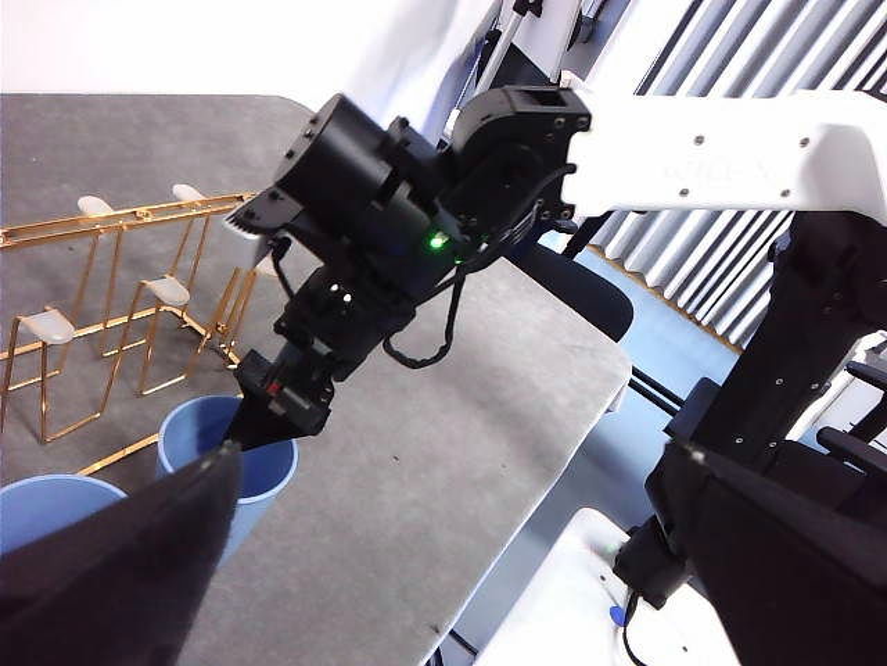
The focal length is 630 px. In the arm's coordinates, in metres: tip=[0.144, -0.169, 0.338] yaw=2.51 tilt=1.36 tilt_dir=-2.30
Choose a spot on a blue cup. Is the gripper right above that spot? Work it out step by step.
Blue cup: pixel (191, 430)
Going straight down, the gripper lands: below the picture
Error right in the picture ≈ -0.079 m
Error up in the picture ≈ 0.213 m
Picture right, in the arm's axes = (cos(yaw), sin(yaw)) = (cos(2.51), sin(2.51)) = (-0.807, 0.590)
Picture up, in the arm's axes = (-sin(yaw), cos(yaw)) = (-0.590, -0.807)
Move = error right × picture right + error up × picture up = -0.079 × (-0.807, 0.590) + 0.213 × (-0.590, -0.807) = (-0.062, -0.219) m
Target = tip + move = (0.144, -0.169) + (-0.062, -0.219) = (0.082, -0.388) m
Distance to move = √((-0.062)² + (-0.219)²) = 0.228 m
Lined up (within 0.02 m)? 0.228 ≥ 0.02, so no
